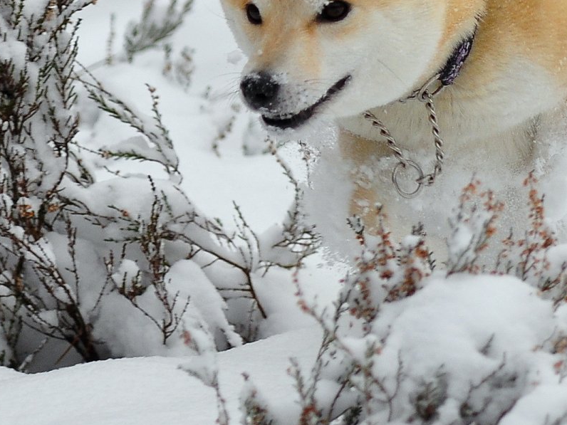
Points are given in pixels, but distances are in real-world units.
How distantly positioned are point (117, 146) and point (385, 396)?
2.69 meters

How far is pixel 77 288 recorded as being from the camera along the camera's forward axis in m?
5.59

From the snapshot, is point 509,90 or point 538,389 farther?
point 509,90

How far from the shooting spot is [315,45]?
5069 mm

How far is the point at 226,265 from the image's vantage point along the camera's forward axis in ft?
20.1

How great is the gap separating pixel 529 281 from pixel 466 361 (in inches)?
23.6

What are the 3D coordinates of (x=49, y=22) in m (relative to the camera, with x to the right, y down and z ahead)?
(-0.58, -0.47, 5.17)

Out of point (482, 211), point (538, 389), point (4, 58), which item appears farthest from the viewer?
point (4, 58)

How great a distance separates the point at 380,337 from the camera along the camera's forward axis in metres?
3.34

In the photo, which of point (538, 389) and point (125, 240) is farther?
point (125, 240)

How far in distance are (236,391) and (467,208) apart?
0.66 m

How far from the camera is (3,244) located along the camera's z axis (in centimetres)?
550

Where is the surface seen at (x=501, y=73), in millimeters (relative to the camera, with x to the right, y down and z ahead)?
(559, -356, 5390)

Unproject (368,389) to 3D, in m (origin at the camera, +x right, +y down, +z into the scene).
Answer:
(0.13, 0.27, 3.27)

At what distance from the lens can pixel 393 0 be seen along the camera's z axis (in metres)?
5.14

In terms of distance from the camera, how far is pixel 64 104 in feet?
17.6

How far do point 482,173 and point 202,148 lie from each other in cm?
346

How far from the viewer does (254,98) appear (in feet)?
16.3

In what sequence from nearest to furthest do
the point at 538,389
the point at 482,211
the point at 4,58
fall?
the point at 538,389, the point at 482,211, the point at 4,58

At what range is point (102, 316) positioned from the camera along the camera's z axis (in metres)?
5.60

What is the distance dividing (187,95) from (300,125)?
5358 millimetres

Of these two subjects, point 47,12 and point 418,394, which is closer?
point 418,394

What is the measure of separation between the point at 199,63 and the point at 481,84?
7447mm
